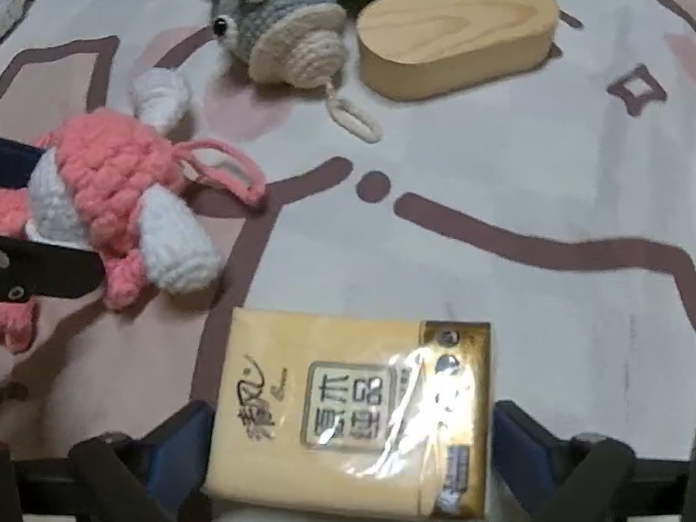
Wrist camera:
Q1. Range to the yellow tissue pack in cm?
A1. 12.9

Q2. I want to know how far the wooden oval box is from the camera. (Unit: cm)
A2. 21.9

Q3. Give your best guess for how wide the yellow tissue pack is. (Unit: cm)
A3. 6.3

